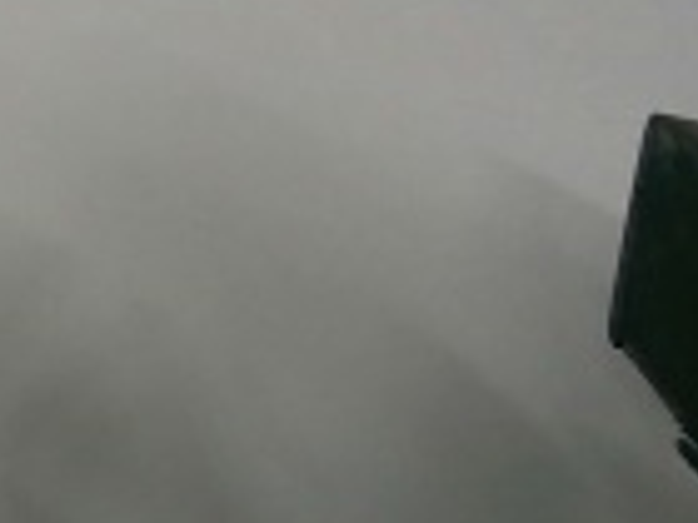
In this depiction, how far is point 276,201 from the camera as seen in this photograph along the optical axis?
0.148 metres

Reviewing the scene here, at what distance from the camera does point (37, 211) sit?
143 mm

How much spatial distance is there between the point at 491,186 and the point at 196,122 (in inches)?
1.63

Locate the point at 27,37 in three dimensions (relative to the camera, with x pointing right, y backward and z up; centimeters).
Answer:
(-4.8, -15.6, 3.4)

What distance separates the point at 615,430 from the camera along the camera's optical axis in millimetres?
138

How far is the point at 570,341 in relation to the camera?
143 millimetres

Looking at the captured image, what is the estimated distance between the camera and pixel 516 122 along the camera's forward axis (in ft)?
0.520

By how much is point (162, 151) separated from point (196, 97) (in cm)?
1.1

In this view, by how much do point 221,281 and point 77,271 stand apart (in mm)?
19

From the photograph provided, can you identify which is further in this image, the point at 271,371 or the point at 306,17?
the point at 306,17

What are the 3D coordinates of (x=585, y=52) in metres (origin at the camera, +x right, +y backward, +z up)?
(0.034, -0.166, 0.031)

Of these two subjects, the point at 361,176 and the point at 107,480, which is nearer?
the point at 107,480

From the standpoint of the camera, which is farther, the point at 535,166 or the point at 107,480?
the point at 535,166

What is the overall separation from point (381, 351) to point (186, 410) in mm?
25

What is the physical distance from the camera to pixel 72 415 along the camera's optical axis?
0.426 feet

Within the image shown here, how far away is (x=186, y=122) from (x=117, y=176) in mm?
13

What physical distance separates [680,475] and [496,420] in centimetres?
2.1

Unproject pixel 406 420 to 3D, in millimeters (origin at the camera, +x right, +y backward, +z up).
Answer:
(6, -135, -19)

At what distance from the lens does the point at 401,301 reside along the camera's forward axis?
0.468 feet

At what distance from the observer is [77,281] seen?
13.8 cm

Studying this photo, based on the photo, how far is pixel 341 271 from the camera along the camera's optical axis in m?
0.144
